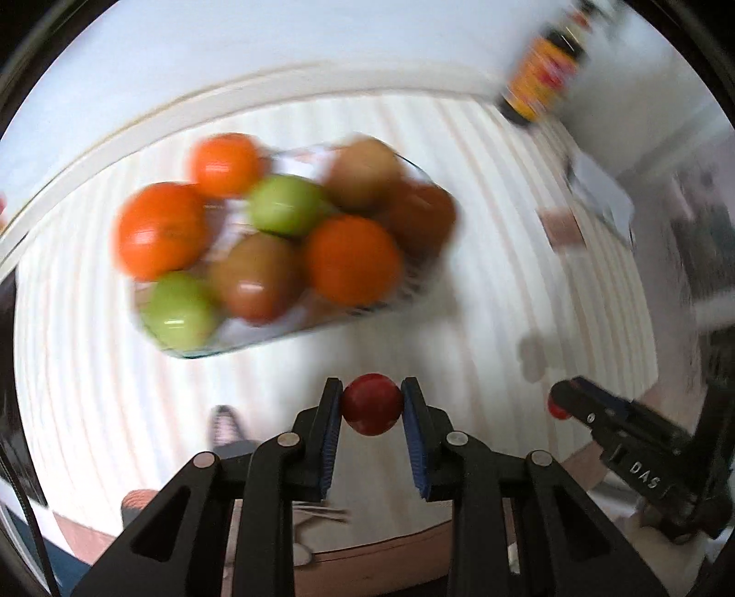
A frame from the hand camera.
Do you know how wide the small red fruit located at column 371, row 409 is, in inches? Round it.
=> 1 in
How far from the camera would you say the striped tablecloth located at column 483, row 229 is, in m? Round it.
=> 0.27 m
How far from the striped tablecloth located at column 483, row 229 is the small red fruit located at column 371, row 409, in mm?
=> 233 mm
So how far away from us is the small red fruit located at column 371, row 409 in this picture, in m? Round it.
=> 0.11 m
